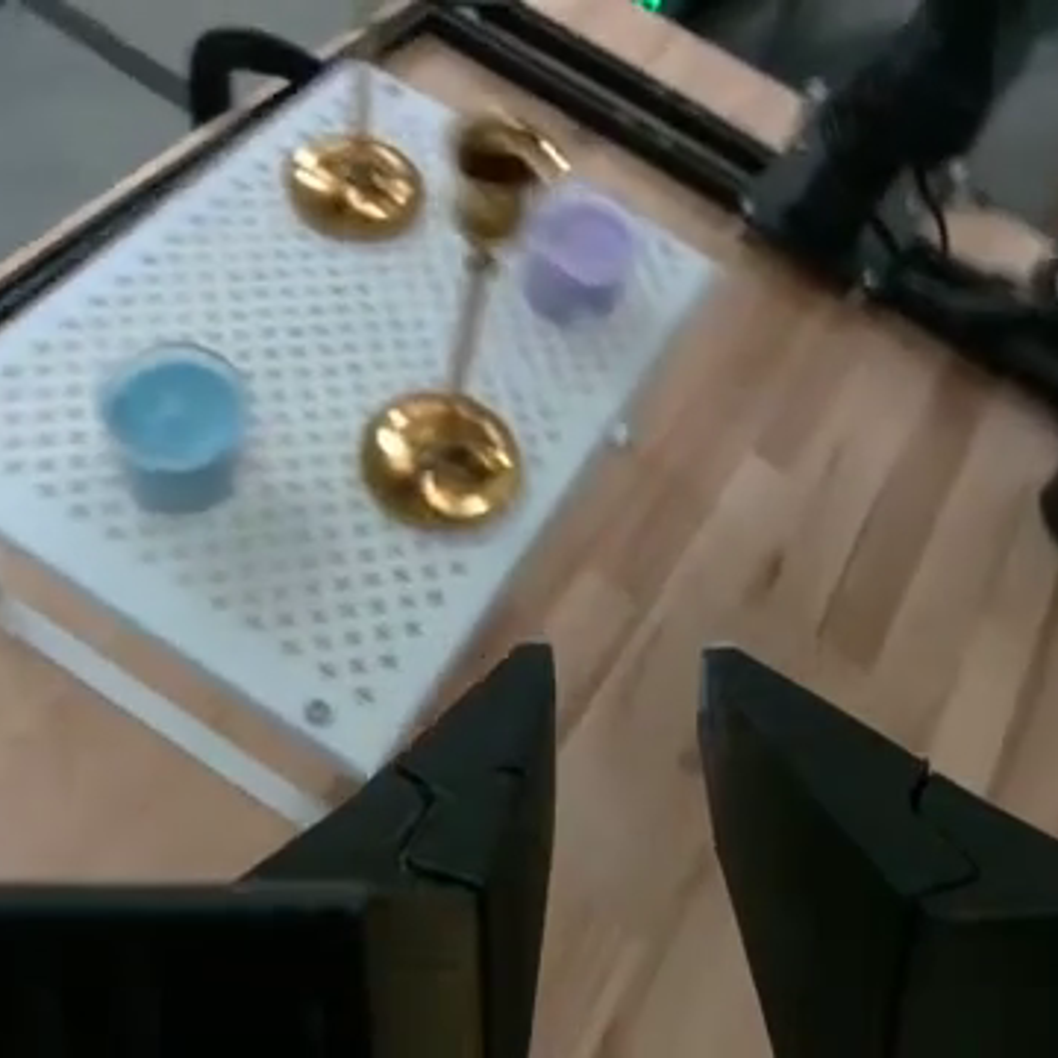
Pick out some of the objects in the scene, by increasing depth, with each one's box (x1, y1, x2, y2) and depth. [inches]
- blue cup: [100, 344, 247, 514], 13.6 in
- gold candlestick: [361, 115, 564, 529], 15.4 in
- purple cup: [523, 191, 638, 326], 17.2 in
- gold candlestick: [285, 56, 423, 241], 18.1 in

